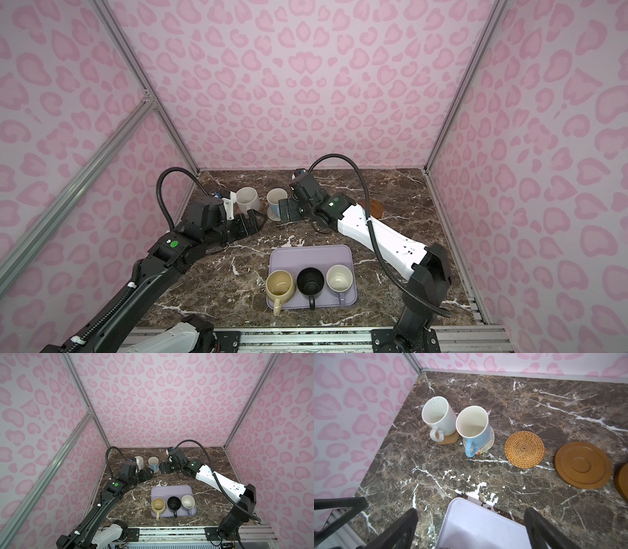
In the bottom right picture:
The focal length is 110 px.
Prompt: what correction lines the end effector up with the white cup at pixel (438, 415)? horizontal and vertical
A) right: 11 centimeters, up: 1 centimeter
B) left: 11 centimeters, up: 1 centimeter
Response: B

Prompt: How far are the fingers' ends from the rattan coaster at pixel (524, 449)?
A) 28 centimeters
B) 121 centimeters
C) 13 centimeters
D) 58 centimeters
Response: A

Prompt: How far in front of the end effector tip, along its axis, is the tan flower coaster at pixel (448, 439)?
A) 141 centimeters
B) 66 centimeters
C) 31 centimeters
D) 15 centimeters
Response: C

Prompt: Does the end effector need a leftward or rightward shift to align with the tan flower coaster at pixel (448, 439)?
A) left
B) right
Response: A

Prompt: Find: distance between gripper tips and the light blue cup at pixel (473, 425).
A) 25 centimeters
B) 7 centimeters
C) 13 centimeters
D) 3 centimeters
Response: A

